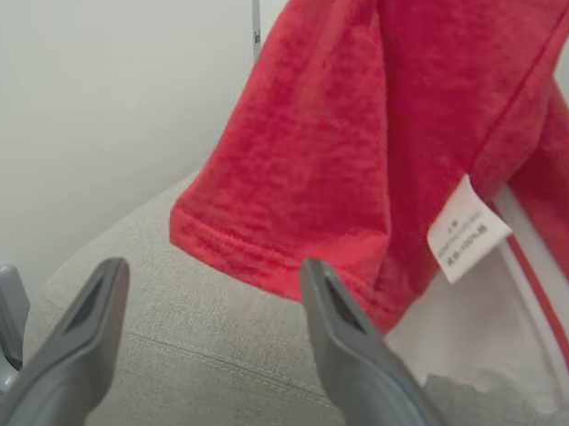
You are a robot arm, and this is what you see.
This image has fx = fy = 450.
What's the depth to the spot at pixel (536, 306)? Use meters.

Roughly 0.169 m from the viewpoint.

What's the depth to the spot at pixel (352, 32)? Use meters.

Roughly 0.162 m from the viewpoint.

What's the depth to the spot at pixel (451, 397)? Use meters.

Roughly 0.294 m from the viewpoint.

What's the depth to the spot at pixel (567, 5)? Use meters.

Roughly 0.154 m from the viewpoint.

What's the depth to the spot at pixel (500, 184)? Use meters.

Roughly 0.164 m from the viewpoint.

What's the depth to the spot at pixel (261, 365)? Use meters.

Roughly 0.328 m from the viewpoint.

